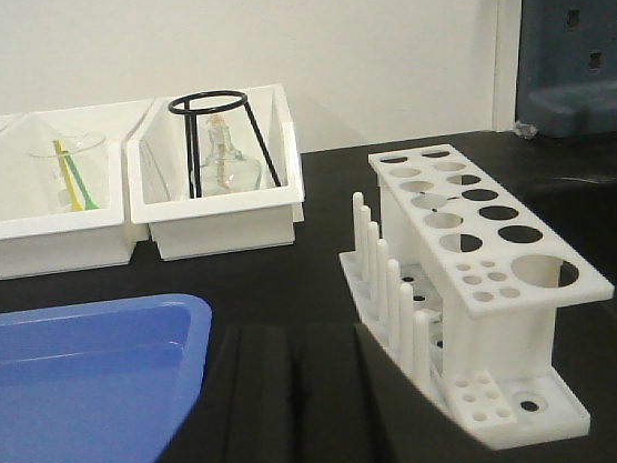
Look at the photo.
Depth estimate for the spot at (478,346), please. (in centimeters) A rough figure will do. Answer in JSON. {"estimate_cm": 31}
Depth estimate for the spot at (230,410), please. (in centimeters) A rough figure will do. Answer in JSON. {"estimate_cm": 8}
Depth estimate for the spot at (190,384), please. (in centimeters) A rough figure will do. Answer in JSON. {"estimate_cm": 32}
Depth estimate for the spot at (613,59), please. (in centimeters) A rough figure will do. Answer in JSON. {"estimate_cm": 71}
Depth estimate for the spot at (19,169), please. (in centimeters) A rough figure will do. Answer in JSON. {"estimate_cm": 59}
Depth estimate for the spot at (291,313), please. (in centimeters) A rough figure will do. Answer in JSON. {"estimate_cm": 43}
